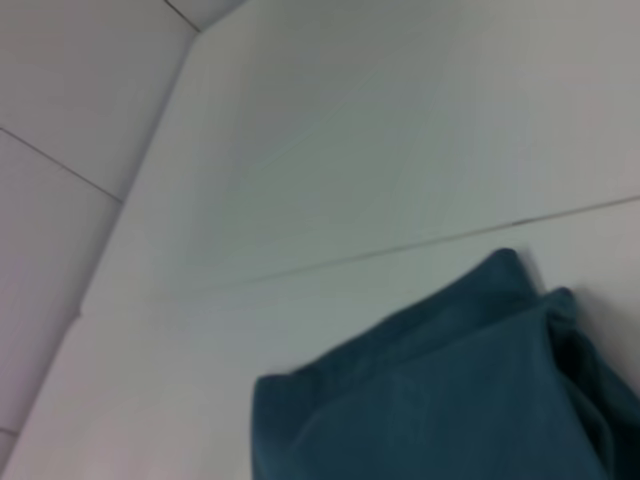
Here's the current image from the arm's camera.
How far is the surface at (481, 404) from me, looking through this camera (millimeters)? That's 374 millimeters.
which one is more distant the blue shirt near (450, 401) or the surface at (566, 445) The blue shirt near (450, 401), it's more distant.
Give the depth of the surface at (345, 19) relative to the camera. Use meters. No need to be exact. Its depth is about 0.78 meters.
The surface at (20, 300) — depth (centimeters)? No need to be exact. It's about 85 centimeters away.
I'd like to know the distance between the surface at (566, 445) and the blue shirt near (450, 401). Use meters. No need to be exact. Somewhere around 0.08 meters.
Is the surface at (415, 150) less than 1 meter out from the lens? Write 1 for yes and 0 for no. 1
